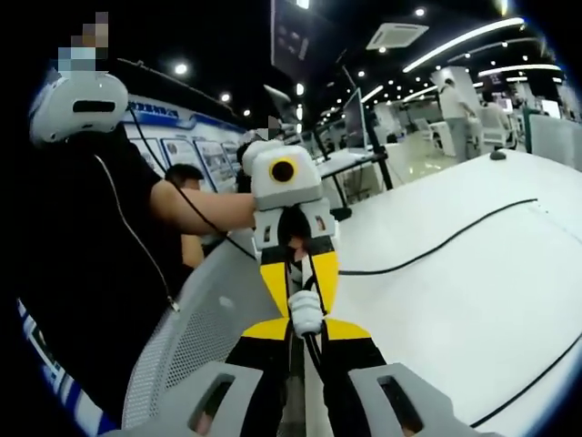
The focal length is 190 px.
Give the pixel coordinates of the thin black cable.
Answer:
[316, 350]

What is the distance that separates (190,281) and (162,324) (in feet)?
0.275

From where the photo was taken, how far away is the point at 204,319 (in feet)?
0.672

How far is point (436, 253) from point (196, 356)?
0.399m

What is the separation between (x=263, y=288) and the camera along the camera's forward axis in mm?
313

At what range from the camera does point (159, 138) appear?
5.188 feet

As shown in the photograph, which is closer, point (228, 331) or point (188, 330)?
point (188, 330)

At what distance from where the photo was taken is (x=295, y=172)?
19.8cm

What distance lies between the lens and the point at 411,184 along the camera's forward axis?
625mm

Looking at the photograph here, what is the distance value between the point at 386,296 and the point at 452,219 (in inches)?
10.27

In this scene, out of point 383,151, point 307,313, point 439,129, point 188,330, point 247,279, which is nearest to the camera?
point 307,313

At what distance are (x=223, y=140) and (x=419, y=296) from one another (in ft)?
12.349

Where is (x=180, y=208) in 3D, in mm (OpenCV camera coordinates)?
(-212, -32, 302)

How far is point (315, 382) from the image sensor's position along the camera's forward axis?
0.174 m

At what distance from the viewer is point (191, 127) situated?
2.246 metres

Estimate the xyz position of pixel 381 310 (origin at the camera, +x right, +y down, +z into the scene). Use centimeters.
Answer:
(12.0, 12.3, 23.9)

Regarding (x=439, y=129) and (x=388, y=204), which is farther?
(x=439, y=129)

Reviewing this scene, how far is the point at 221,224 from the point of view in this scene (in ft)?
1.047
